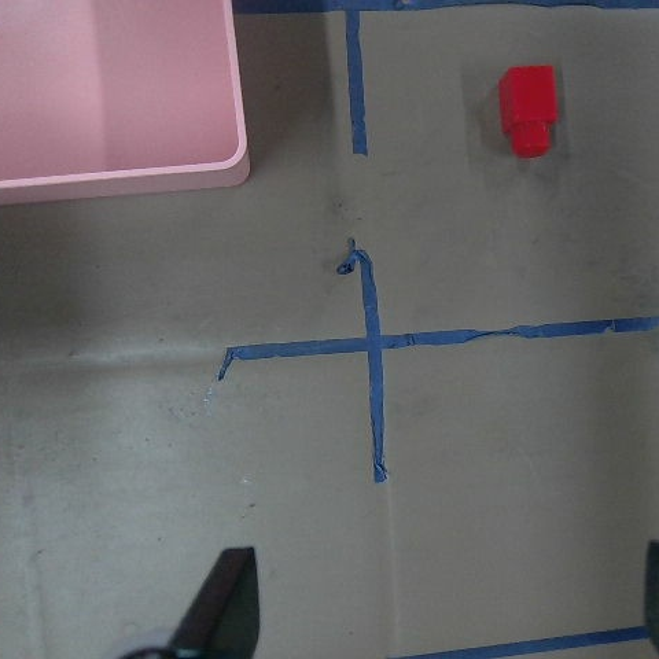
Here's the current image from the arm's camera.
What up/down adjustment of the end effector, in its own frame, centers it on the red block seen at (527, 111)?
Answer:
up 0.174 m
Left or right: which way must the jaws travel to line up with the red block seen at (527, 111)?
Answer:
right
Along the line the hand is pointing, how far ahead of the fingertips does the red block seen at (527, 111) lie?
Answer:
~0.294 m
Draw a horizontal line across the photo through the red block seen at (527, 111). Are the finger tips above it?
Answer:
no
